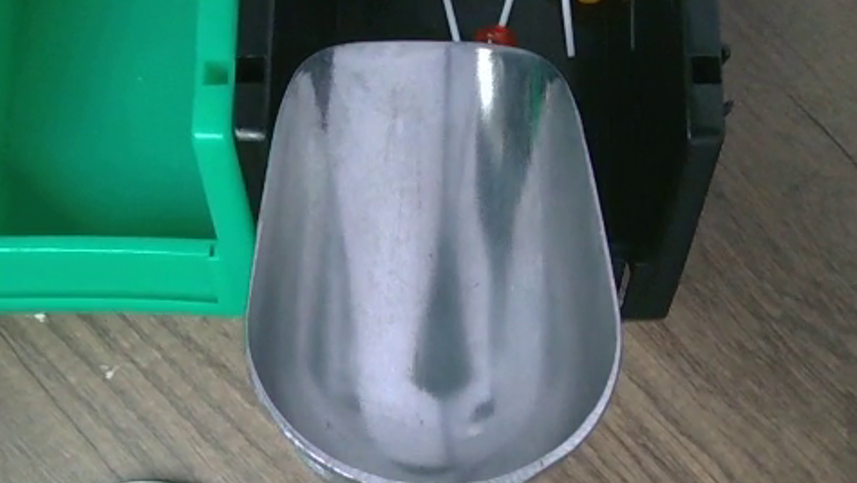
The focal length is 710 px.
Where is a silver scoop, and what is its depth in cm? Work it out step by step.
Position in the image: (433, 322)
Edges: (261, 398), (608, 398)
Size in the image = 608 - 261 = 347 px
True size ≈ 5.2 cm
Distance = focal length * true size / size in the image = 710 * 5.2 / 347 = 10.6 cm
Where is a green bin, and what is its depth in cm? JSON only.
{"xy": [38, 58], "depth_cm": 26.3}
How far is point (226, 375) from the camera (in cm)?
25.1
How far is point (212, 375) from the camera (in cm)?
25.1
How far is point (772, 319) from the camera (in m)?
0.239
